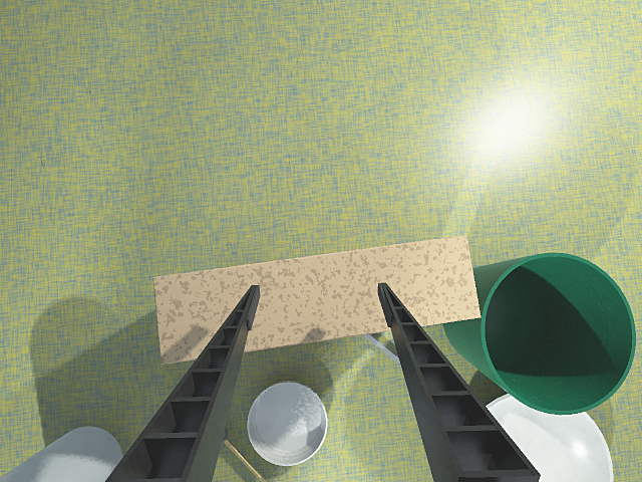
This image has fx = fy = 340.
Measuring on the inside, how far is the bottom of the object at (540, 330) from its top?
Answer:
81 millimeters
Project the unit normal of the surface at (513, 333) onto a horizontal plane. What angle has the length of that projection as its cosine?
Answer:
90°
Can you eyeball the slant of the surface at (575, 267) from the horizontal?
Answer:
86°
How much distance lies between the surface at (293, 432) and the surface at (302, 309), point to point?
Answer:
168 millimeters
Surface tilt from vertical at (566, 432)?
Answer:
53°
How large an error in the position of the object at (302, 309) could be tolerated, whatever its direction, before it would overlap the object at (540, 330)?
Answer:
18 millimeters
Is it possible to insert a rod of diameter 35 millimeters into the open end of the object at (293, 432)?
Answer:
yes
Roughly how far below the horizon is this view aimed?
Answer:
84°
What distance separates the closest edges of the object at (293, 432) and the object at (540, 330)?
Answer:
124 millimeters
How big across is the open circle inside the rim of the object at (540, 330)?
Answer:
104 millimeters
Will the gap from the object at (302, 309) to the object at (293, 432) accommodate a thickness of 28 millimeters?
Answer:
yes
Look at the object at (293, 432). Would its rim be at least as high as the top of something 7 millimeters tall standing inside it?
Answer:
yes
